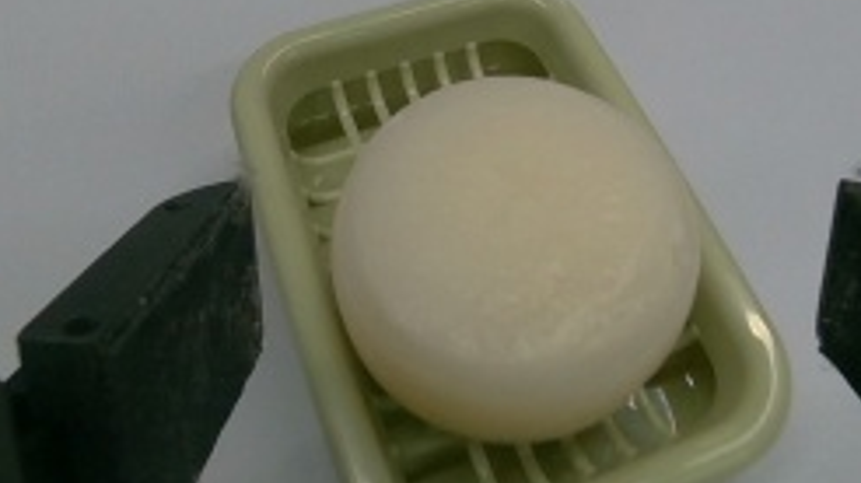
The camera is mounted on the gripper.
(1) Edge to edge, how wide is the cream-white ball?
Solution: 6.6cm
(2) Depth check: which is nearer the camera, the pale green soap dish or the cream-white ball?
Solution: The cream-white ball
